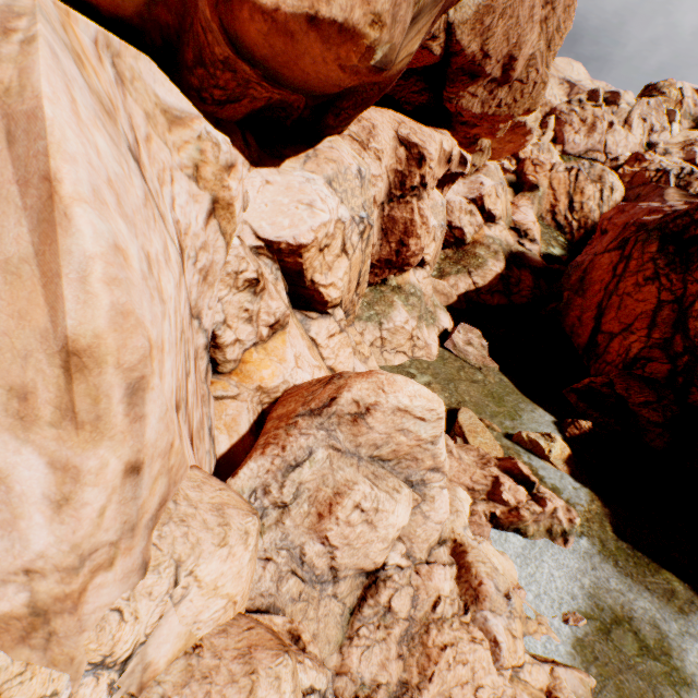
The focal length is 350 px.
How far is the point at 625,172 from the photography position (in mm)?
43969

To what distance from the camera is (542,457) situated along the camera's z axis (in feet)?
51.5

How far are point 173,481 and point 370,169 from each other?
13.0 metres

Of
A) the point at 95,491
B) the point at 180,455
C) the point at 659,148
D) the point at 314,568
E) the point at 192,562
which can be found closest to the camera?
the point at 95,491

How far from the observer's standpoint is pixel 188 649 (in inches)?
137

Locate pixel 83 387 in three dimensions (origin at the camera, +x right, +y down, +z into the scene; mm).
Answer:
(-1804, 263, 2371)

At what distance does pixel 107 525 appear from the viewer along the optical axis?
262 centimetres

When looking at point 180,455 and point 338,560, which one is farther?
point 338,560

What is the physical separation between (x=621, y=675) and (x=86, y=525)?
44.5 feet

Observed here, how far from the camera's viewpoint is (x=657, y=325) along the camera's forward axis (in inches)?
732

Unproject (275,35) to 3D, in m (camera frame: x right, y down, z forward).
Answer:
(-1.49, -6.36, 7.08)

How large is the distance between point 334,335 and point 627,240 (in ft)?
69.7

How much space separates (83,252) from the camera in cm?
232

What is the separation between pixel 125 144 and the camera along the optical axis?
373cm

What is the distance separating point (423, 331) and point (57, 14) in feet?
63.9

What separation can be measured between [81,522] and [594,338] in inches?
1049

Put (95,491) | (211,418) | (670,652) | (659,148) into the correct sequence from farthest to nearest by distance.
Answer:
(659,148)
(670,652)
(211,418)
(95,491)

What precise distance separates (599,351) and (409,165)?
16.2 metres

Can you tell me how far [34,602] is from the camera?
8.11 ft

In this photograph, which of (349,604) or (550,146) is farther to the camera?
(550,146)

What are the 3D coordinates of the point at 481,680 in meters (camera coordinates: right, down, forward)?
(2.91, 7.27, 7.67)

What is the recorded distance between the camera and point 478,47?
17438 millimetres

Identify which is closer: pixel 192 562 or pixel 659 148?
pixel 192 562
